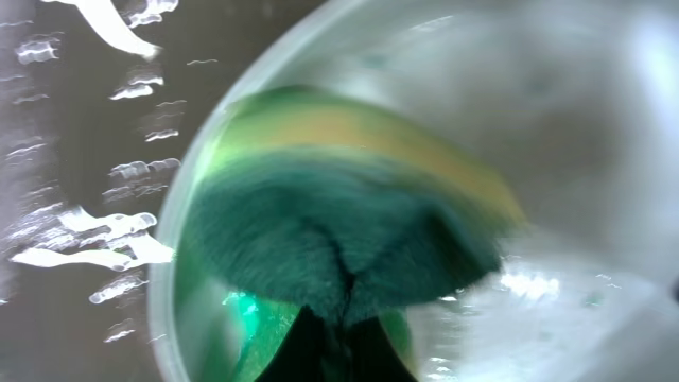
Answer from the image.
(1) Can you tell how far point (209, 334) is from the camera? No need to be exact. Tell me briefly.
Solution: Looks like 11 cm.
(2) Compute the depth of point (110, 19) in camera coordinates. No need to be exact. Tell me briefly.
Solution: Maybe 8 cm.
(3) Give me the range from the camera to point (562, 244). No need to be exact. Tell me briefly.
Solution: 11 cm.
